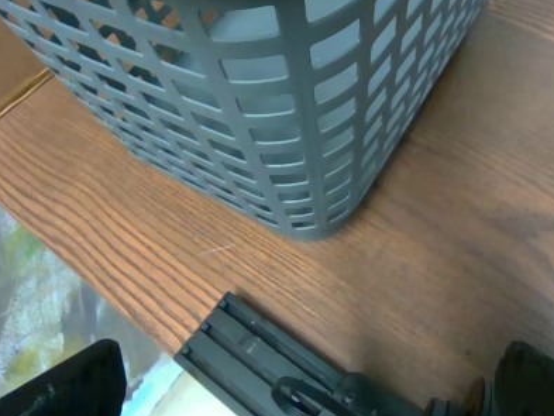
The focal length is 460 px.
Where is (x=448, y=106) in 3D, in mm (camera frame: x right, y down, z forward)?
(160, -94, 414)

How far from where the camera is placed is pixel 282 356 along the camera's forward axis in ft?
1.03

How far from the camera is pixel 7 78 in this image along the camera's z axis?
20.16 inches

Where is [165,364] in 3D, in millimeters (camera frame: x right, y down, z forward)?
(-81, 114, 341)

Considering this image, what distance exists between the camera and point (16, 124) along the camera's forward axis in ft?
1.67

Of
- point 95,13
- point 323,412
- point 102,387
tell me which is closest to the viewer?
point 102,387

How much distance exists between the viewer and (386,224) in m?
0.37

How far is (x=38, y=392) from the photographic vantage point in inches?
2.88

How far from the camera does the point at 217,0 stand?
15.0cm

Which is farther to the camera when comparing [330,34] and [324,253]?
[324,253]

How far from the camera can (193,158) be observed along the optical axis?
0.30 meters

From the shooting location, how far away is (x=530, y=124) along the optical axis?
38.9 centimetres

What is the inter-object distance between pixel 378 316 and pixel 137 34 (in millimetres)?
246

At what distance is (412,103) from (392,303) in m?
0.15

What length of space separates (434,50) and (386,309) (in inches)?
7.34

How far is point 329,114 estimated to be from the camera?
209 mm

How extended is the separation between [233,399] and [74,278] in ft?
0.63

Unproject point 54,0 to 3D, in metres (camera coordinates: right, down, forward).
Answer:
(-0.096, -0.090, 0.202)

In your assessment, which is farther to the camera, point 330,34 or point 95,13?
point 95,13

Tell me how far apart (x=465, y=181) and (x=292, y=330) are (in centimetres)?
18.8

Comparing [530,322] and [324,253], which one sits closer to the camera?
[530,322]

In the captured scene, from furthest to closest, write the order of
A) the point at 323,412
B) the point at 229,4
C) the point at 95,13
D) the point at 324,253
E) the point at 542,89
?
the point at 542,89, the point at 324,253, the point at 323,412, the point at 95,13, the point at 229,4

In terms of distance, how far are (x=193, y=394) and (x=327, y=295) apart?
0.12 meters
